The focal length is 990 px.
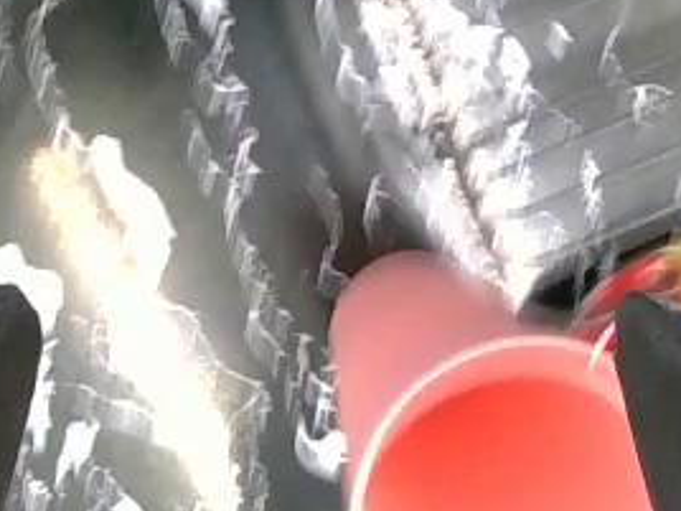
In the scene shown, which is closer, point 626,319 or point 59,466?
point 626,319

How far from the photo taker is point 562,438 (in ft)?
1.009

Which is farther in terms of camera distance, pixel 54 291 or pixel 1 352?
pixel 54 291

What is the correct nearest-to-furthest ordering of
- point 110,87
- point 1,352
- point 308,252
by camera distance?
point 1,352, point 110,87, point 308,252

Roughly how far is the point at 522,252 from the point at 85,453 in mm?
184

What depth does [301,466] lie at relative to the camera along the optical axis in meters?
0.399

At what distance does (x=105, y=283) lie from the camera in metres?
0.366

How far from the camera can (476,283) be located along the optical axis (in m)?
0.388

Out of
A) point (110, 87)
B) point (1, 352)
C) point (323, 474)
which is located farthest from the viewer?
point (323, 474)

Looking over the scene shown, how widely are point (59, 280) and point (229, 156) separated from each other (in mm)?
77

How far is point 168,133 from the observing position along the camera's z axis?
0.354m

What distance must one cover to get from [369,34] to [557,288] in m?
0.126

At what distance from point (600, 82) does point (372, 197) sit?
98 millimetres

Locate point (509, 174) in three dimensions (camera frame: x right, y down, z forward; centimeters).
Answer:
(6.5, -3.1, 37.8)

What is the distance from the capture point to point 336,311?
1.235 ft

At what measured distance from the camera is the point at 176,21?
34.3 centimetres

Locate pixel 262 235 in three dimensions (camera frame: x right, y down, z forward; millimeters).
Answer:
(-29, -8, 370)

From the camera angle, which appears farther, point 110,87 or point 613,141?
point 613,141

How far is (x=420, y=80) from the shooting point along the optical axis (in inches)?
14.28

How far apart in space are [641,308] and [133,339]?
0.262 metres

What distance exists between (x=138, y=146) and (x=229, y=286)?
6.2 cm

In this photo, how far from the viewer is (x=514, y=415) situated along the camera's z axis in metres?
0.329

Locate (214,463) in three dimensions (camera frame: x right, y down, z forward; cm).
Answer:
(-4.9, 8.0, 39.3)
